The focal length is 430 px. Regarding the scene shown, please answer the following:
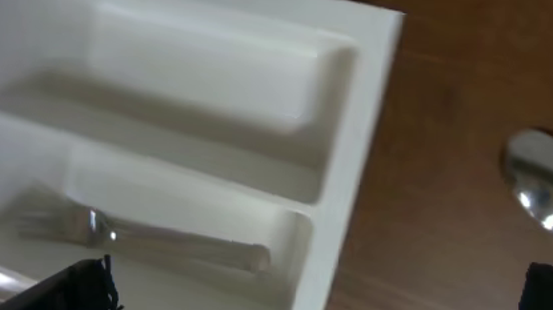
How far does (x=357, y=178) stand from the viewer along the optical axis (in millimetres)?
236

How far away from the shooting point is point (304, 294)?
0.828 ft

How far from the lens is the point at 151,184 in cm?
32.6

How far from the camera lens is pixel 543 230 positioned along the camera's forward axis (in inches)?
10.11

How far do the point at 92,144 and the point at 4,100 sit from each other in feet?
0.268

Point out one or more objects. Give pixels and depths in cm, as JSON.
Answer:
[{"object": "tray", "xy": [356, 140], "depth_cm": 23.3}, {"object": "loose spoon", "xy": [552, 186], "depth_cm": 25.2}]

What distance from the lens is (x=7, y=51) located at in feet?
1.003

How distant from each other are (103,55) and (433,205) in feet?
0.840

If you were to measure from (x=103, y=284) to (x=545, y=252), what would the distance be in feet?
0.857

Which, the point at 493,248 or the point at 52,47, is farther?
the point at 52,47

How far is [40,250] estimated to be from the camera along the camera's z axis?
13.07 inches

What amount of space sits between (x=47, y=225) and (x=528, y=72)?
1.162ft

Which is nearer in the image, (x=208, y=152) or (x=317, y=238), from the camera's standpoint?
(x=317, y=238)

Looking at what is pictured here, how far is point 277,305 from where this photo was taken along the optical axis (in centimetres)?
30.4

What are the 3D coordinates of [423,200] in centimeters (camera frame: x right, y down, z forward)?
(9.5, 2.9, 27.5)

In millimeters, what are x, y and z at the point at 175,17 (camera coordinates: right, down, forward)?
(-70, -96, 303)

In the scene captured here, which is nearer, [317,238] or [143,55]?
[317,238]

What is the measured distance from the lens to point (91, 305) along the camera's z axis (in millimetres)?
92
